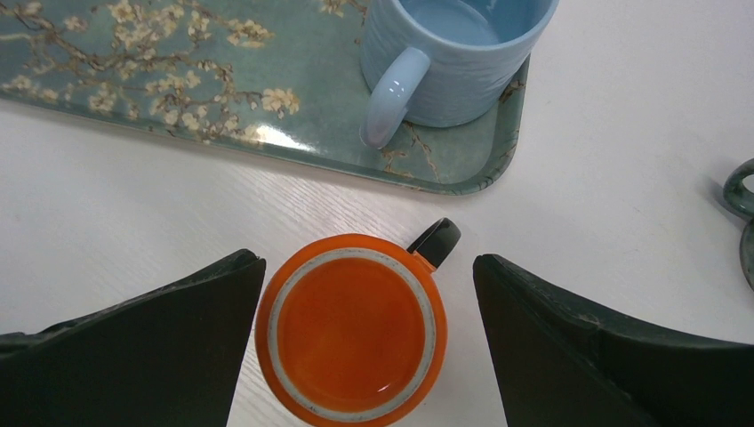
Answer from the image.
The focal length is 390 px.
Q1. In cm, how far is the handle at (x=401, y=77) from the fingertips along x, y and z, given camera axes x right, y up, z backward? Positive values mean it lies in that axis's positive direction from the fingertips.
A1. [1.5, 8.1, -3.1]

Q2. From the gripper's fingertips, what is the position of the mug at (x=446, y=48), in cm? Axes: x right, y up, z backward.
A2. [3.6, 9.4, -2.8]

